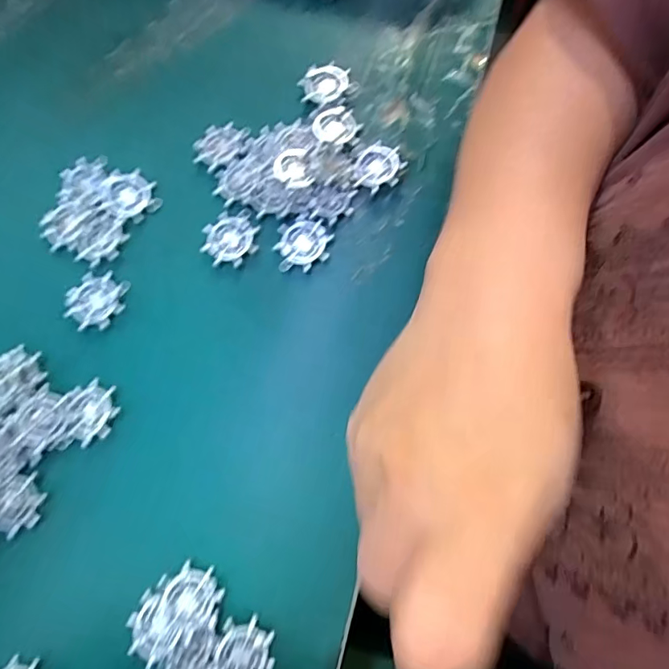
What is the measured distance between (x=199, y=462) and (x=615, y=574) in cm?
19.6

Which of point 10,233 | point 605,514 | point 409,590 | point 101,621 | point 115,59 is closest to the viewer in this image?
point 409,590

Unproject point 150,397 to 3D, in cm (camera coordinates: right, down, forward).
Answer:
(-10.2, 3.5, 26.2)

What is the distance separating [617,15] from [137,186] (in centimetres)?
25.9

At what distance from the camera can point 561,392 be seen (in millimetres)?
141

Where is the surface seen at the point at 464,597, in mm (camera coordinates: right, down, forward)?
(31, 63, 114)

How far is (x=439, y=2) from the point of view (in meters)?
0.313

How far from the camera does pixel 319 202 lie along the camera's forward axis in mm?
280

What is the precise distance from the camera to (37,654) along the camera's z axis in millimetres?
239

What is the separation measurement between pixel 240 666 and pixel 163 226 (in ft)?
0.787

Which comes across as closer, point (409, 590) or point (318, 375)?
point (409, 590)

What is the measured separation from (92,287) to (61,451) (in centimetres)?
9.3

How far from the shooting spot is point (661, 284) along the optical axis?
0.170 m

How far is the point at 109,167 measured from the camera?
0.945ft

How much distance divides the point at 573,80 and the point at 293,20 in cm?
19.4

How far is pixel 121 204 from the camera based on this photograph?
28.5 cm

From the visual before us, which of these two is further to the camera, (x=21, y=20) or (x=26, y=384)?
(x=21, y=20)

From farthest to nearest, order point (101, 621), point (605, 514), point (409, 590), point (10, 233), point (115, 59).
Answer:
point (115, 59)
point (10, 233)
point (101, 621)
point (605, 514)
point (409, 590)

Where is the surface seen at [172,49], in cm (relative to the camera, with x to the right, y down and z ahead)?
(-10.7, -18.9, 31.2)

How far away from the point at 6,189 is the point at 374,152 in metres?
0.226

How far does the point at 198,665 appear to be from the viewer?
0.748 ft

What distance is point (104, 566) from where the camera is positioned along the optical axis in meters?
0.246

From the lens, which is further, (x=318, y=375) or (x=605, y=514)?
(x=318, y=375)
